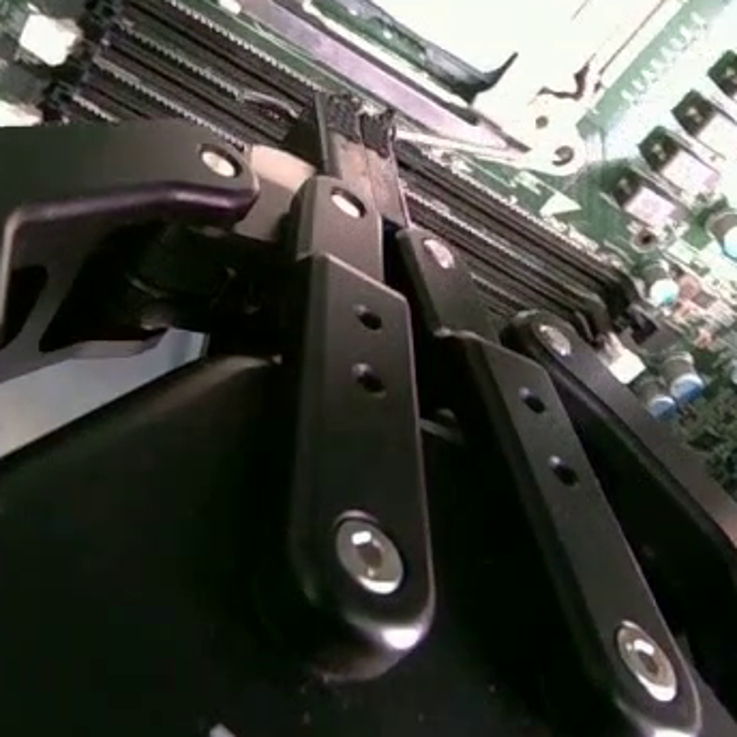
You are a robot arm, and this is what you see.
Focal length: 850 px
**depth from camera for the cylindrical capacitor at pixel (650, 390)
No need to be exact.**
Looks like 22 centimeters.

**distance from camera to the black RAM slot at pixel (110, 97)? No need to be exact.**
Close to 18 centimeters.

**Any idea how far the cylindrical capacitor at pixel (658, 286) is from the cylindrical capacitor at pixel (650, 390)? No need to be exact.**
Approximately 4 centimeters.

